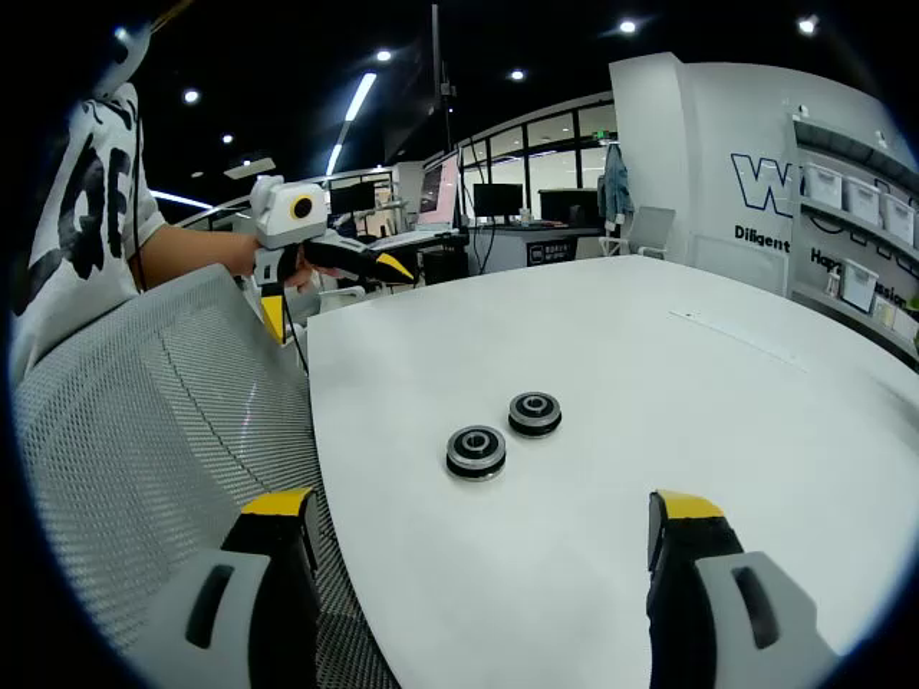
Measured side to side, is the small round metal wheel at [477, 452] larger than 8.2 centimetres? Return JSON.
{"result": false}

